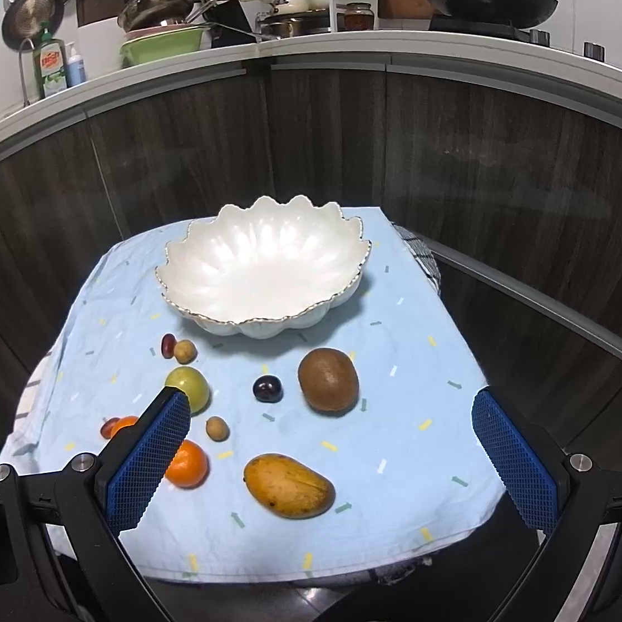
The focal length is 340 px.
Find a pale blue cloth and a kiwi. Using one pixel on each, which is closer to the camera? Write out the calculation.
Pale blue cloth: at (410, 471), depth ≈ 26.2 cm
Kiwi: at (326, 373), depth ≈ 30.4 cm
Compare the depths: 26.2 < 30.4
Closer: pale blue cloth
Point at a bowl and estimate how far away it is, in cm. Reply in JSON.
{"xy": [262, 270], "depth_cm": 49.8}
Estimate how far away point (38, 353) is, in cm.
58.9
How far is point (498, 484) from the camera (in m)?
0.231
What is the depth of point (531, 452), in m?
0.068
